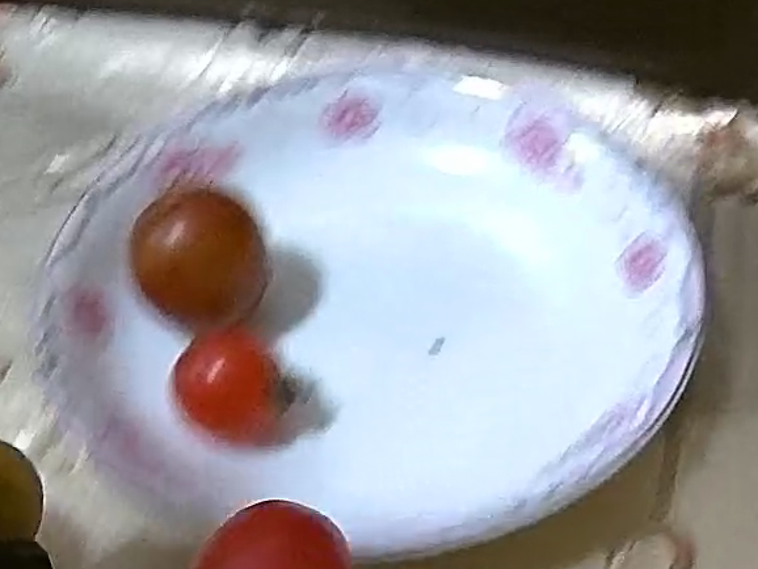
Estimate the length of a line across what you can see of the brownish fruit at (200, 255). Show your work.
Actual size ≈ 3.6 cm
Edges: (133, 271), (263, 242)
Size in the image = √((263 - 133)² + (271 - 242)²) = 133 px
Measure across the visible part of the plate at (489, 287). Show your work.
Actual size ≈ 17.5 cm
Edges: (36, 315), (702, 315)
Size in the image = 702 - 36 = 666 px
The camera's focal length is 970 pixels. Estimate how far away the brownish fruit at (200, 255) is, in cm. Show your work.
Depth = focal length × actual size / size in the image = 970 × 3.6 / 133 = 26.3 cm
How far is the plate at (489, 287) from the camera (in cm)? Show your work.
Depth = focal length × actual size / size in the image = 970 × 17.5 / 666 = 25.5 cm
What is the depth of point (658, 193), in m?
0.254
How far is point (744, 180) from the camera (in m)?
0.299
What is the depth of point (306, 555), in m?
0.136
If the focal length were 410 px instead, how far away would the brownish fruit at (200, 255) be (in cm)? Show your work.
Depth = focal length × actual size / size in the image = 410 × 3.6 / 133 = 11.1 cm
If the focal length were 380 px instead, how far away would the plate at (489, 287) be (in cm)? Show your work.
Depth = focal length × actual size / size in the image = 380 × 17.5 / 666 = 10.0 cm
